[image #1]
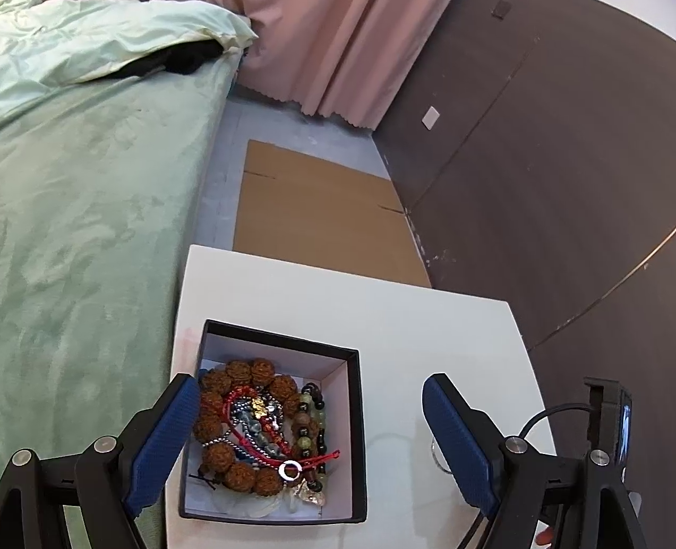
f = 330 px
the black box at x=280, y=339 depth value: 0.200 m
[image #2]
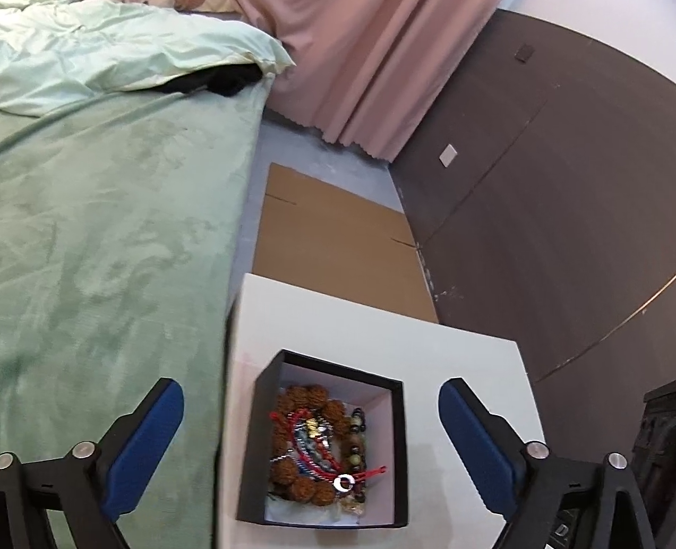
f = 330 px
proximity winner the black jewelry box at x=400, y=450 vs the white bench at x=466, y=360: the black jewelry box
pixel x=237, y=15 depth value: 1.057 m
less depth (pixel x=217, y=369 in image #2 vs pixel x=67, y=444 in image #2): pixel x=67, y=444 in image #2
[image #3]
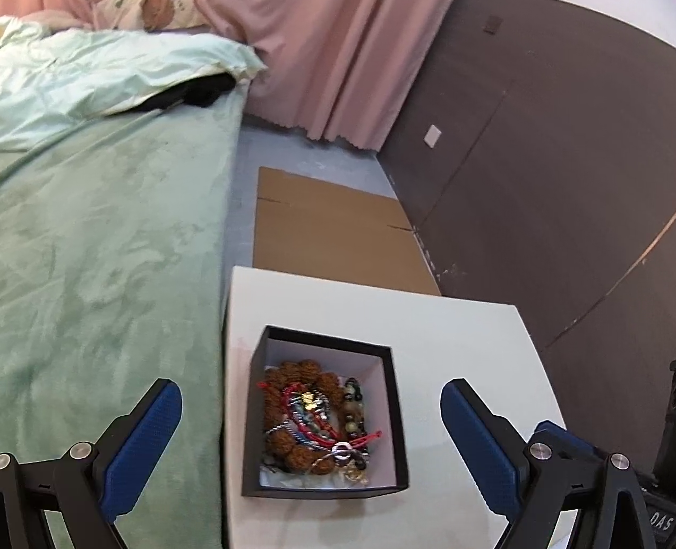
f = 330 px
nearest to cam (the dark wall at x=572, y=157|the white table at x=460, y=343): the white table
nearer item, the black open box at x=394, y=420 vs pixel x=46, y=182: the black open box at x=394, y=420
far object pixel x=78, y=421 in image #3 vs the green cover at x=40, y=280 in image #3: the green cover at x=40, y=280 in image #3
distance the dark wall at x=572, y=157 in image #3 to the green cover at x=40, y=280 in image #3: 1.110 m
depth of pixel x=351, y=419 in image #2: 0.231 m
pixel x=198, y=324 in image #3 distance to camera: 0.274 m
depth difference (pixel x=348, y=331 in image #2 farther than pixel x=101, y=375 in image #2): 0.146 m
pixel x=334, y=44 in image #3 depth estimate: 1.241 m
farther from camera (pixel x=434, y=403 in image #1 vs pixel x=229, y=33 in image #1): pixel x=229, y=33 in image #1
